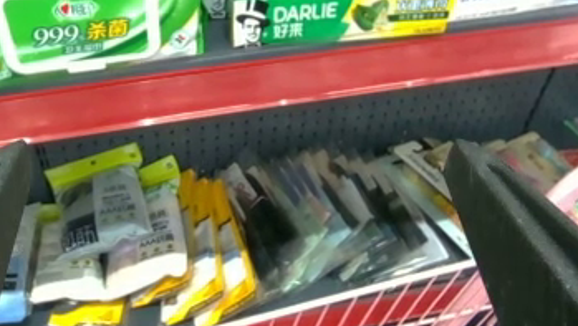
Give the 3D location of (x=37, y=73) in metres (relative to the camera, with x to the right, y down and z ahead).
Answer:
(-0.193, -0.069, 0.407)

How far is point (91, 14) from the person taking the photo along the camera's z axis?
0.378m

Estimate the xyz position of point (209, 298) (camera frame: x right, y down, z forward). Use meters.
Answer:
(-0.105, 0.180, 0.724)

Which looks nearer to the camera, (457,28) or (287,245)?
(457,28)

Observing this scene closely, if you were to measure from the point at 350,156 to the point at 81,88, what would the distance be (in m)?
0.623

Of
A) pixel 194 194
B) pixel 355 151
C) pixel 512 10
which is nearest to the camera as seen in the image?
pixel 512 10

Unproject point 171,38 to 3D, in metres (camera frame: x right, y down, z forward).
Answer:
(-0.091, -0.096, 0.424)

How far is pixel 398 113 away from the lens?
1.005m

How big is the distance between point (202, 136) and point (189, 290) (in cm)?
26.8

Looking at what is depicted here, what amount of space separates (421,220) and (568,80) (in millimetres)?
428

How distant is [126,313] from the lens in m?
0.736

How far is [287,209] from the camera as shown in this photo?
848 mm

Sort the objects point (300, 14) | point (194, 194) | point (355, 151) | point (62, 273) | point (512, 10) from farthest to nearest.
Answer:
point (355, 151) > point (194, 194) > point (62, 273) > point (512, 10) > point (300, 14)

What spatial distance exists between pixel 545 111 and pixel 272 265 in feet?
2.120

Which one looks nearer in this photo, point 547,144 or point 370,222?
point 370,222

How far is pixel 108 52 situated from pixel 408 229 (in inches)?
22.69

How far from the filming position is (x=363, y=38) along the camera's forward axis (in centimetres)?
49.2

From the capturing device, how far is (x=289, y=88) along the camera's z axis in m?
0.473

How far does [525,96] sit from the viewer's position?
3.558ft

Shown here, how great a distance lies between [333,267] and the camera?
802mm

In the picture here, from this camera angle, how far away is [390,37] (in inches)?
19.66

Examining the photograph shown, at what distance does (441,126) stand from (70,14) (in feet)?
2.654
